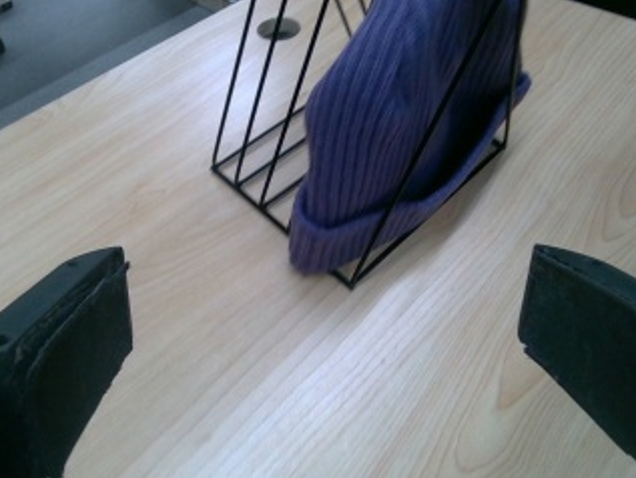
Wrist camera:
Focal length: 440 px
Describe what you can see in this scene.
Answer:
A purple ribbed knit hat sits in a black wire rack on a light wood-grain table. Two dark gripper fingers reach in from the left and right edges, and a round fitting is set into the tabletop behind the rack. A patch of grey floor shows at the upper left.
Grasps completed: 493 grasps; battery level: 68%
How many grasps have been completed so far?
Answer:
So far, 493 grasps have been completed.
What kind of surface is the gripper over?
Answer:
A light wood-grain tabletop
Looking at this photo, is the spot at (x=320, y=165) or the spot at (x=33, y=21) farther from where the picture was taken?
Answer:
the spot at (x=33, y=21)
What depth would a depth sensor at the camera report for the beanie located at (x=398, y=129)? Answer in centimetres.
Answer:
22.5 cm
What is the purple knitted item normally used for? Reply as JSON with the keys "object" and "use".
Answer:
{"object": "knitted hat", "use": "keeping the head warm"}
